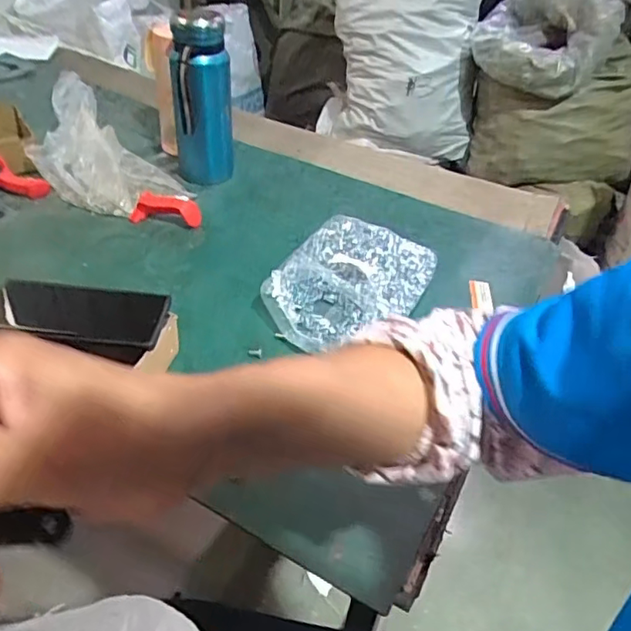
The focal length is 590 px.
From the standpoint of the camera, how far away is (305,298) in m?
0.686

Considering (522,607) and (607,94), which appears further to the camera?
(607,94)

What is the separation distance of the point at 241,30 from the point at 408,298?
0.930 meters

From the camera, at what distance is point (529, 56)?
152.0cm

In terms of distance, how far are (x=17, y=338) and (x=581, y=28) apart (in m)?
1.448

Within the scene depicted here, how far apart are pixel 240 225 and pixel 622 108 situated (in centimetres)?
118.2

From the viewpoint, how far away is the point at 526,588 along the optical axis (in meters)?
1.223

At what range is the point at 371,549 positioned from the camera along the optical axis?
0.469 m

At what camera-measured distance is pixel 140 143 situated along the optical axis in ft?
2.794

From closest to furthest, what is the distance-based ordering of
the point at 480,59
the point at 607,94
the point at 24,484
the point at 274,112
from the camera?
the point at 24,484 < the point at 607,94 < the point at 480,59 < the point at 274,112

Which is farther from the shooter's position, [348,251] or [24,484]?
[348,251]

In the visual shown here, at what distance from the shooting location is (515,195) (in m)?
0.979

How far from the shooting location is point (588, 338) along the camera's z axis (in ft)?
0.872

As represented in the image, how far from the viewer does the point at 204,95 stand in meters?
0.718

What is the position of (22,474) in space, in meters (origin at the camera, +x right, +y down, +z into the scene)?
(-0.091, 0.049, 0.183)

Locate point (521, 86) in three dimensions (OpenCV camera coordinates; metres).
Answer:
(0.572, -0.636, 1.624)

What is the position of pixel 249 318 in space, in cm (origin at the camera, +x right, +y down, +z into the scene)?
(-7.3, 0.4, 64.6)

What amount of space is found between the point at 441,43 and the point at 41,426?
1.529 m

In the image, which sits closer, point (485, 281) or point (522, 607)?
point (485, 281)

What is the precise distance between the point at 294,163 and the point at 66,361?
30.22 inches

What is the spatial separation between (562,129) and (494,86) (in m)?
0.242

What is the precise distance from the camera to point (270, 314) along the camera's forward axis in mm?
644

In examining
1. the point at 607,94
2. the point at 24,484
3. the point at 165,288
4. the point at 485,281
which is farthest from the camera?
the point at 607,94
